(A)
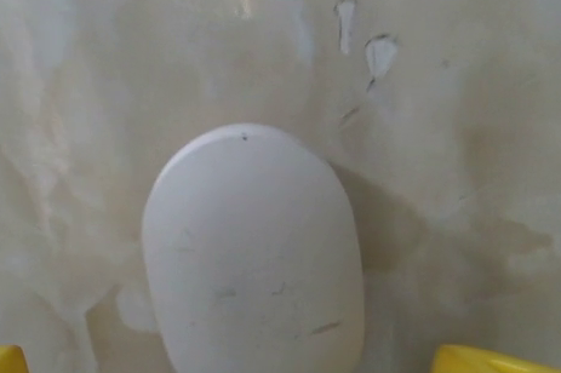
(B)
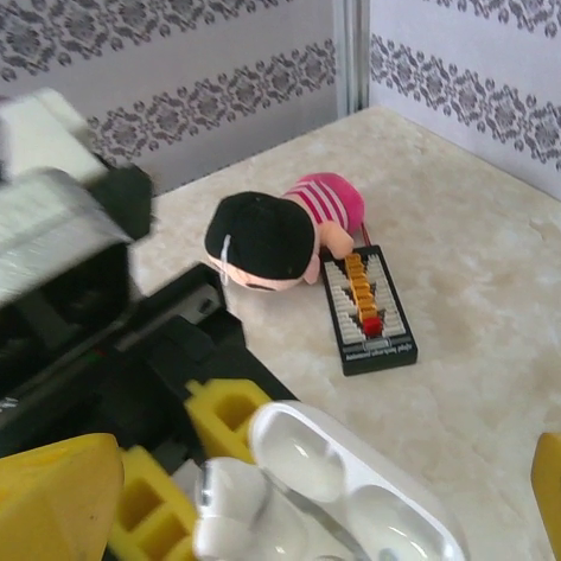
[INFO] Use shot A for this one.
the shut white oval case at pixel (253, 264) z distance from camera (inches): 3.5
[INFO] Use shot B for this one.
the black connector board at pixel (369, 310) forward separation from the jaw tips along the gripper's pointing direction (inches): 12.2
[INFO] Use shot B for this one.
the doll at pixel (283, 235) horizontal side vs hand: left
